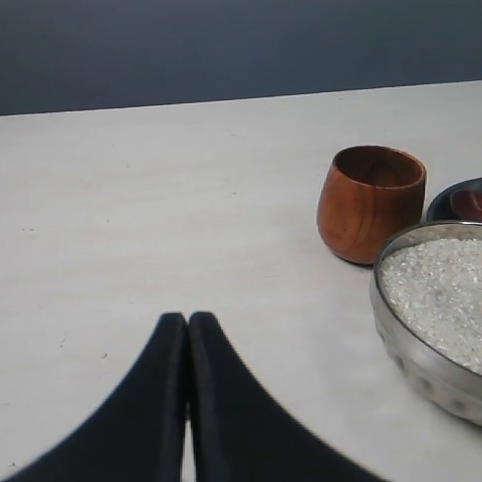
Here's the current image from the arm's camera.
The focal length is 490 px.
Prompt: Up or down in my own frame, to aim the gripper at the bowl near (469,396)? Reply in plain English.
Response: To aim directly at the bowl near (469,396), the end effector must shift, in its own frame, down.

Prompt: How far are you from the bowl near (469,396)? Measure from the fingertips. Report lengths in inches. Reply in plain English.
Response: From the end effector fingertips to the bowl near (469,396) it is 7.6 in.

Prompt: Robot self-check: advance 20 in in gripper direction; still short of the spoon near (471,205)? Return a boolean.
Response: false

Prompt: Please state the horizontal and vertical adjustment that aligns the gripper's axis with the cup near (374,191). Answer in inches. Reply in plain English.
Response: Aligning the claw with the cup near (374,191) in the gripper frame takes 5.2 in right and 1.3 in down.

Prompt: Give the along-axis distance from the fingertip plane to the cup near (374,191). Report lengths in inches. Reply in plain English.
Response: In the pointing direction, the distance still to close between the jaws and the cup near (374,191) is 9.1 in.

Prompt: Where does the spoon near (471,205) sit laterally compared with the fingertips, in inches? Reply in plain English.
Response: The horizontal offset in the image from the tool tip to the spoon near (471,205) is 9.8 in right.

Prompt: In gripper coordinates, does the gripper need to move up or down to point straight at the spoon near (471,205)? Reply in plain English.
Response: In the gripper frame, pointing straight at the spoon near (471,205) requires the gripper to move down.

